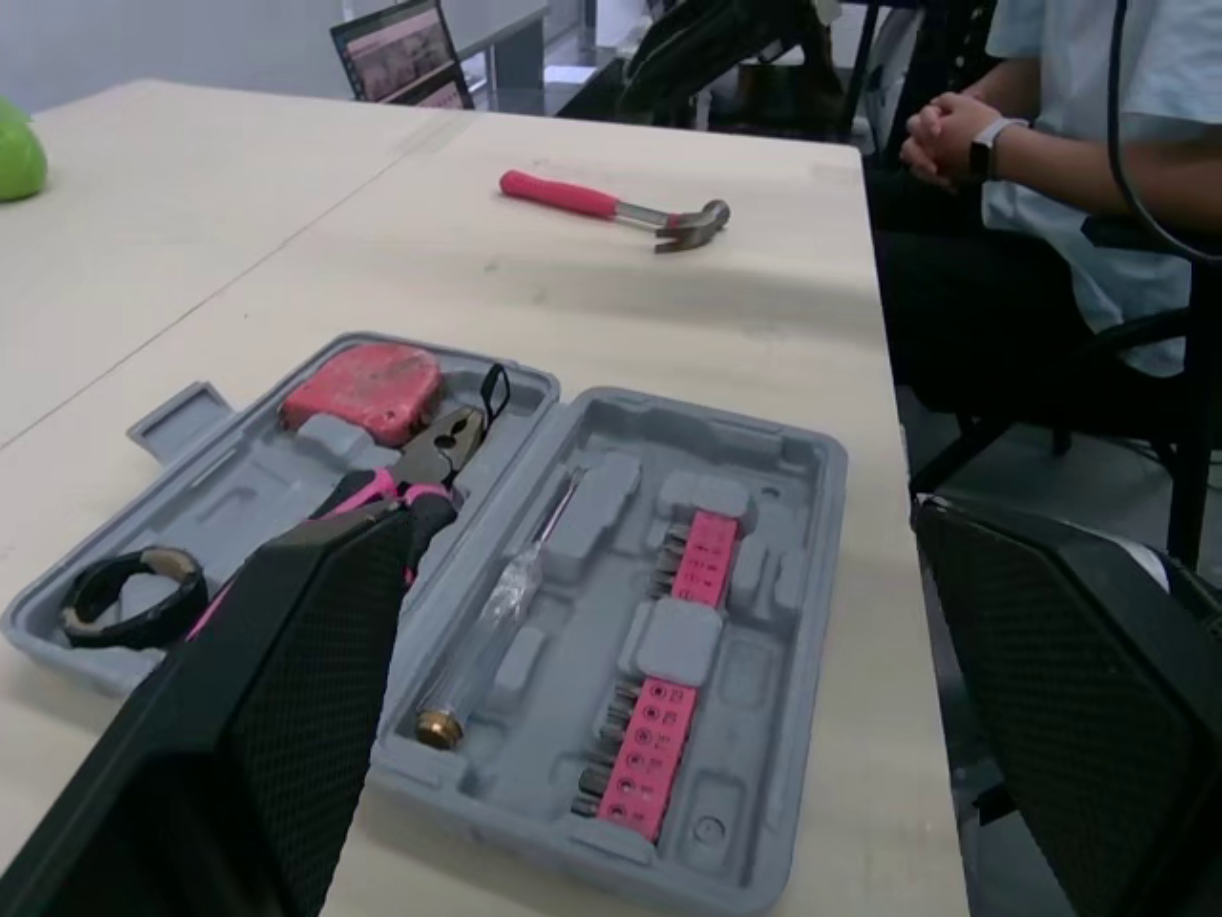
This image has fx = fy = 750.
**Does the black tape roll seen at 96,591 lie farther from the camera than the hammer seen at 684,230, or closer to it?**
closer

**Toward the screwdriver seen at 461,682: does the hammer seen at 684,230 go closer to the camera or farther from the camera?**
closer

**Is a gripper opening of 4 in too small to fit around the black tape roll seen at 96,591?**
nope

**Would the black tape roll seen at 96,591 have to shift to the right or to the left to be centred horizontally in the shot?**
right

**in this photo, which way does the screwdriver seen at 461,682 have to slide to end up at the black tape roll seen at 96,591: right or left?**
left

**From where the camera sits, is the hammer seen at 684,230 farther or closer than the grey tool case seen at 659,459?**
farther

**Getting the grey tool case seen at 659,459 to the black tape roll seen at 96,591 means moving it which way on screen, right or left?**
left

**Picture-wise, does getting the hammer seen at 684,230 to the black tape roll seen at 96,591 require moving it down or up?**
down

